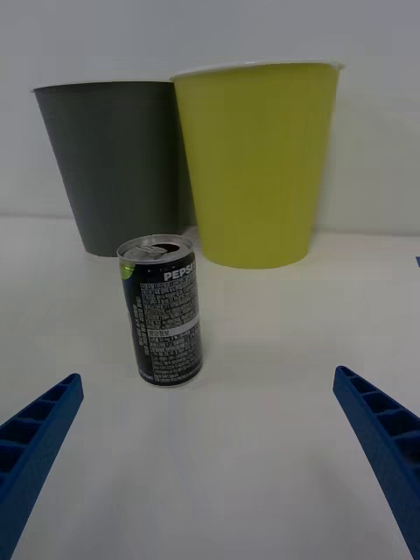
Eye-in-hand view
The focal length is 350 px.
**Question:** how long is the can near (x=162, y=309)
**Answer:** 11.2 cm

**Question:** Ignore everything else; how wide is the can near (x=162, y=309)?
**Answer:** 4.8 cm

